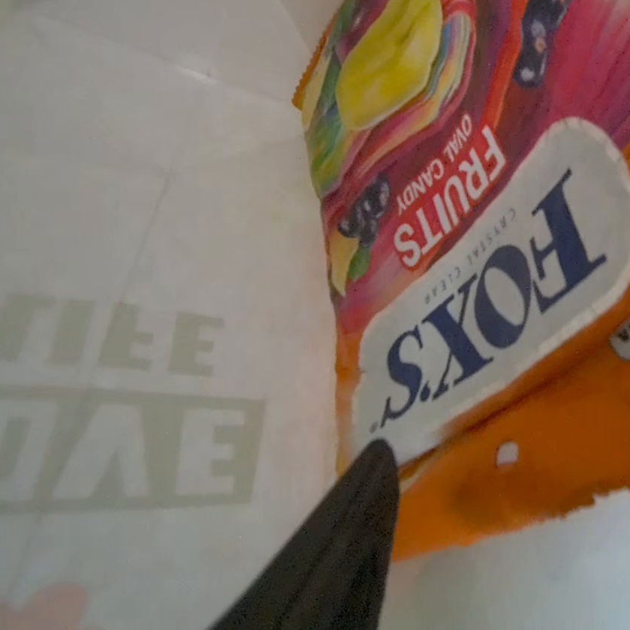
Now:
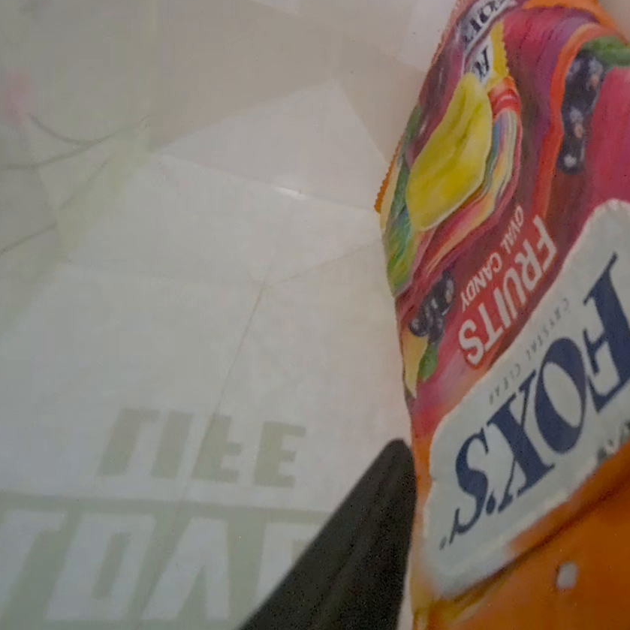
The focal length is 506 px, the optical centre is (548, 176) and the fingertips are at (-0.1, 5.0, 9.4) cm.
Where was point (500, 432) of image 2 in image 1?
[436, 330]
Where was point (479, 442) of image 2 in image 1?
[413, 338]
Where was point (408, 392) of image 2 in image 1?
[334, 290]
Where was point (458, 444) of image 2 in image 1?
[390, 339]
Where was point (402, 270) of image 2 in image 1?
[330, 170]
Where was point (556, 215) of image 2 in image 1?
[508, 127]
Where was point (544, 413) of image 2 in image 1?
[484, 313]
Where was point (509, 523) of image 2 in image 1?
[444, 409]
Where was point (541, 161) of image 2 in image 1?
[494, 72]
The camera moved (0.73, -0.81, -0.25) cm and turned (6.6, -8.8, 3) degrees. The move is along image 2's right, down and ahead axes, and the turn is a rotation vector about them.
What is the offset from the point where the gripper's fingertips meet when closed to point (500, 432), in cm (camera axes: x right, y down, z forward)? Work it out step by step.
Match in image 1: (436, 330)
Lens distortion: small, but non-square pixels can throw off triangulation
Depth ≈ 8.7 cm
Right of the camera ≈ -0.8 cm
Down from the camera ≈ 4.1 cm
From the fingertips = (right, down, depth) - fingertips = (-0.8, 4.1, 8.7) - (-0.1, 5.0, 9.4) = (-0.7, -0.9, -0.7) cm
If I closed now, would that point be between the fingertips? maybe
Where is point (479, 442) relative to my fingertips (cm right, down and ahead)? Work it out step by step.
Match in image 1: (413, 338)
Lens distortion: small, but non-square pixels can throw off triangulation
Depth ≈ 9.0 cm
Right of the camera ≈ -1.2 cm
Down from the camera ≈ 4.4 cm
From the fingertips = (right, down, depth) - fingertips = (-1.2, 4.4, 9.0) - (-0.1, 5.0, 9.4) = (-1.1, -0.6, -0.4) cm
If I closed now, would that point be between the fingertips? yes
